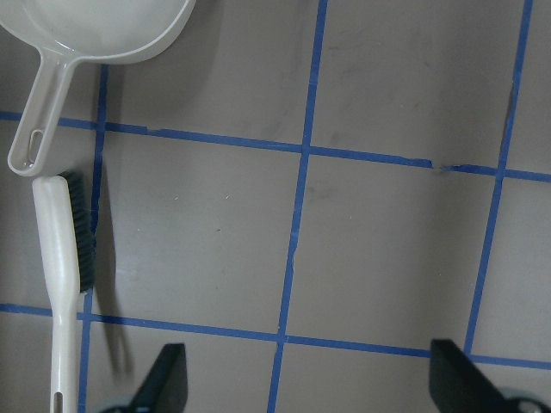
The spot at pixel 259,91 lies at roughly 473 mm from the camera.
From the viewpoint of this photo, the spot at pixel 297,274 is 498 mm away.
The distance of the spot at pixel 373,259 from the spot at pixel 297,274 is about 96 mm.
The spot at pixel 373,259 sits 497 mm from the camera.
Seen from the camera, the spot at pixel 148,76 lies at a depth of 469 mm.
The distance between the lens and the spot at pixel 402,351 is 511 mm.
